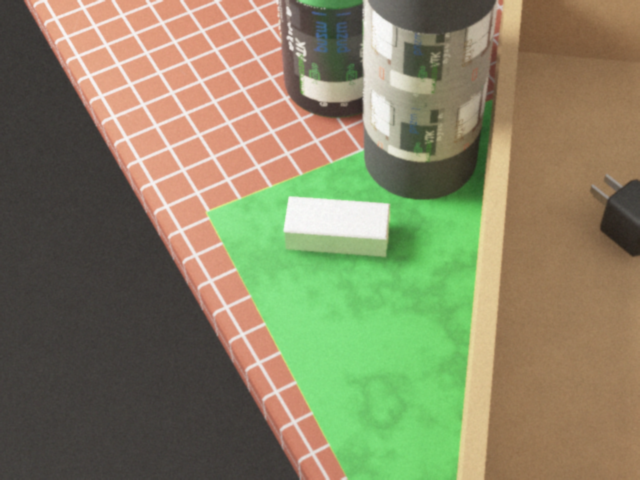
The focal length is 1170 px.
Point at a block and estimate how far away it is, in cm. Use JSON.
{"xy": [337, 226], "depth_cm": 72.3}
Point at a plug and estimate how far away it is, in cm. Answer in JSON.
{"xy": [621, 214], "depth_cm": 70.6}
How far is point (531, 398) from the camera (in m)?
0.67
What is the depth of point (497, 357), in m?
0.69
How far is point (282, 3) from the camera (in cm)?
73.9
